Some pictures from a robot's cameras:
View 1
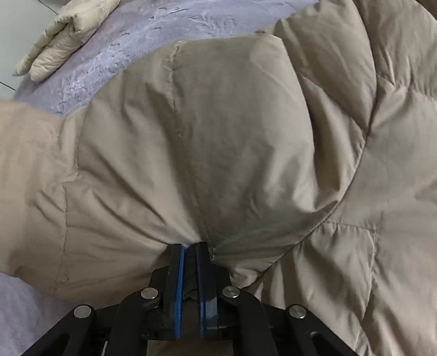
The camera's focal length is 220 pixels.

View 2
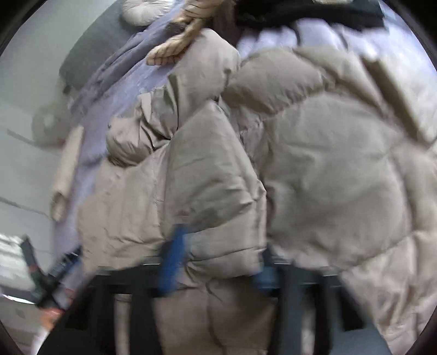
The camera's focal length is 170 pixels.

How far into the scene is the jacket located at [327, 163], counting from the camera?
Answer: approx. 7.7 centimetres
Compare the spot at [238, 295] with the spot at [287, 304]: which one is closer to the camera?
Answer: the spot at [287, 304]
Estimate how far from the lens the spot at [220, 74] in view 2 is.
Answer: approx. 13.1 centimetres
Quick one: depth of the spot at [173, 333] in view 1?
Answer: approx. 6.3 centimetres
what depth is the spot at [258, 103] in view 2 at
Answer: approx. 11.0 centimetres
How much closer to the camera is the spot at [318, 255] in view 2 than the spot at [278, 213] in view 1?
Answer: 3.6 centimetres
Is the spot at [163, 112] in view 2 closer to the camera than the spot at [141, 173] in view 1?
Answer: no
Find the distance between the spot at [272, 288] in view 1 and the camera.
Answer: approx. 10.7 centimetres
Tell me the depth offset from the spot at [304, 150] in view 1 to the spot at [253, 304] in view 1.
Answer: approx. -3.4 centimetres
